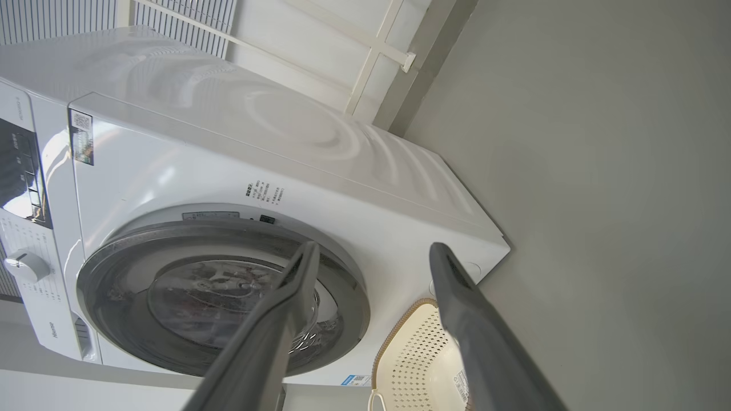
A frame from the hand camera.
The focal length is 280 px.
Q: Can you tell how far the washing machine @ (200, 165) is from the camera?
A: 35.6 cm
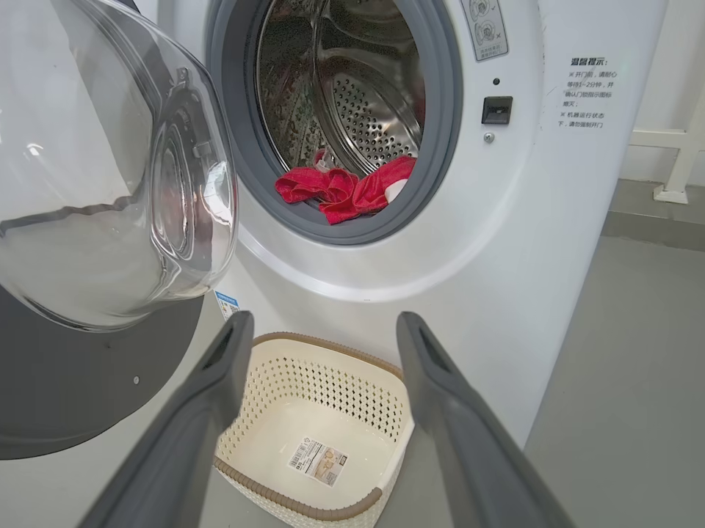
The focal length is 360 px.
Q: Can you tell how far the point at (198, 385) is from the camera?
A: 7.5 cm
